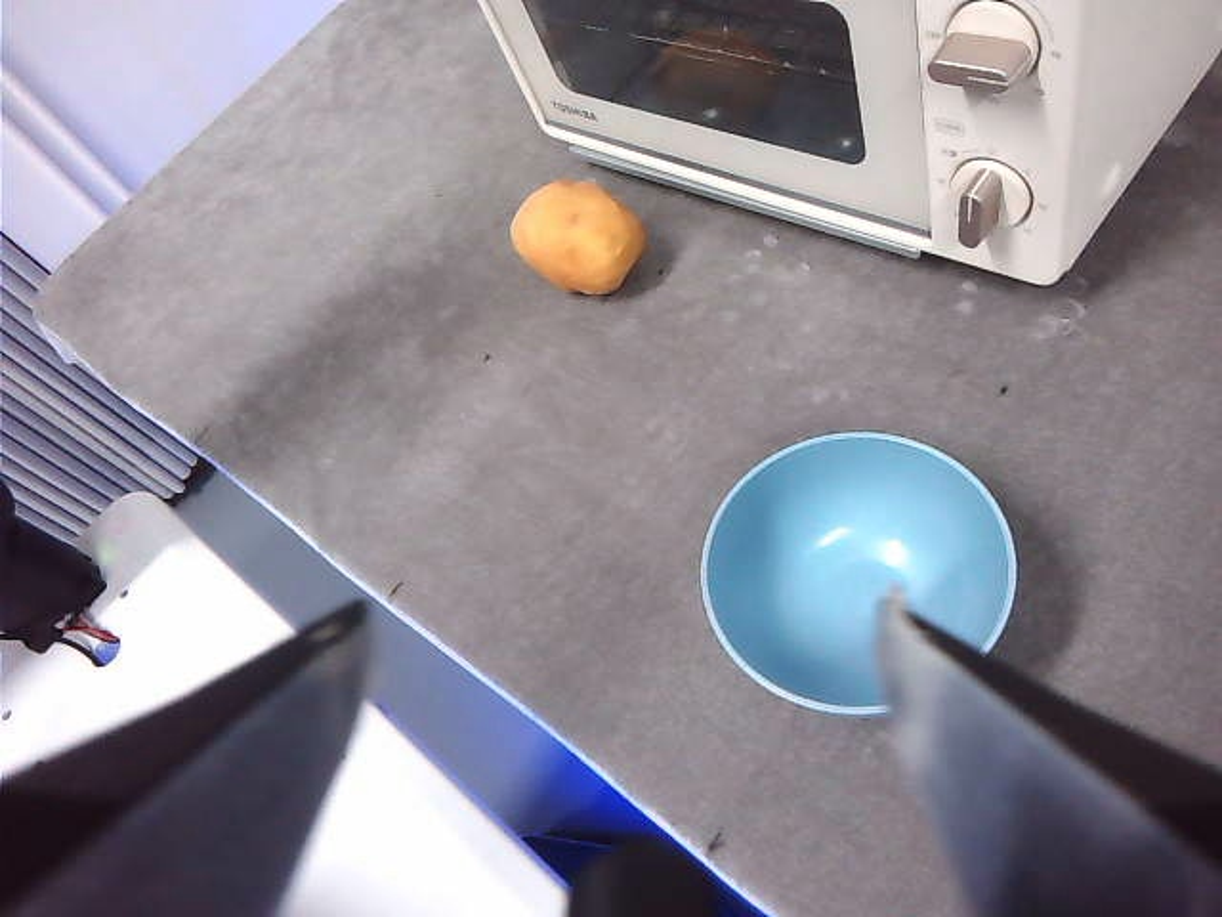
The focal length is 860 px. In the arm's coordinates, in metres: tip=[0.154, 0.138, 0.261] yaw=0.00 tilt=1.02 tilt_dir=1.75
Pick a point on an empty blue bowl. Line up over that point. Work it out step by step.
Empty blue bowl: at (860, 566)
Spot straight below the gripper: (800, 898)
Gap right in the picture: about 0.043 m
Gap up in the picture: about 0.135 m
Picture right, in the arm's axes = (cos(yaw), sin(yaw)) = (cos(0.00), sin(0.00)) = (1.000, 0.000)
Picture up, in the arm's axes = (-sin(yaw), cos(yaw)) = (0.000, 1.000)
Move = gap right * picture right + gap up * picture up = 0.043 * (1.000, 0.000) + 0.135 * (0.000, 1.000) = (0.043, 0.135) m
Target = tip + move = (0.154, 0.138) + (0.043, 0.135) = (0.197, 0.273) m
Length of the move = sqrt(0.043^2 + 0.135^2) = 0.142 m
Lined up before moving (within 0.02 m)? 0.142 >= 0.02, so no
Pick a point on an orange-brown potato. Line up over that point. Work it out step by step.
Orange-brown potato: at (577, 234)
Spot straight below the gripper: (800, 898)
Gap right in the picture: about -0.085 m
Gap up in the picture: about 0.337 m
Picture right, in the arm's axes = (cos(yaw), sin(yaw)) = (cos(0.00), sin(0.00)) = (1.000, 0.000)
Picture up, in the arm's axes = (-sin(yaw), cos(yaw)) = (0.000, 1.000)
Move = gap right * picture right + gap up * picture up = -0.085 * (1.000, 0.000) + 0.337 * (0.000, 1.000) = (-0.085, 0.337) m
Target = tip + move = (0.154, 0.138) + (-0.085, 0.337) = (0.069, 0.475) m
Length of the move = sqrt((-0.085)^2 + 0.337^2) = 0.348 m
Lined up before moving (within 0.02 m)? 0.348 >= 0.02, so no
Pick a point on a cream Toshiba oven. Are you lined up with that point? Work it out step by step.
Cream Toshiba oven: at (802, 86)
Spot straight below the gripper: (800, 898)
Gap right in the picture: about 0.049 m
Gap up in the picture: about 0.326 m
Picture right, in the arm's axes = (cos(yaw), sin(yaw)) = (cos(0.00), sin(0.00)) = (1.000, 0.000)
Picture up, in the arm's axes = (-sin(yaw), cos(yaw)) = (0.000, 1.000)
Move = gap right * picture right + gap up * picture up = 0.049 * (1.000, 0.000) + 0.326 * (0.000, 1.000) = (0.049, 0.326) m
Target = tip + move = (0.154, 0.138) + (0.049, 0.326) = (0.203, 0.464) m
Length of the move = sqrt(0.049^2 + 0.326^2) = 0.330 m
Lined up (within 0.02 m)? 0.330 >= 0.02, so no
